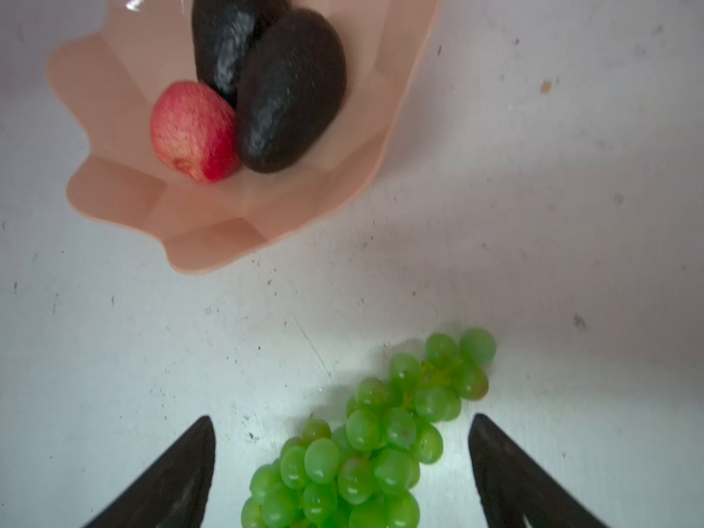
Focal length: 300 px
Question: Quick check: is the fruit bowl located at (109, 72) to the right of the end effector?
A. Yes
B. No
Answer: B

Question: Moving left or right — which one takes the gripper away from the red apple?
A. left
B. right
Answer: B

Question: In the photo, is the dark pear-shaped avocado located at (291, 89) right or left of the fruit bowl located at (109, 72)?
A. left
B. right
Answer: B

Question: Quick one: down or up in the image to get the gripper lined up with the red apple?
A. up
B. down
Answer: A

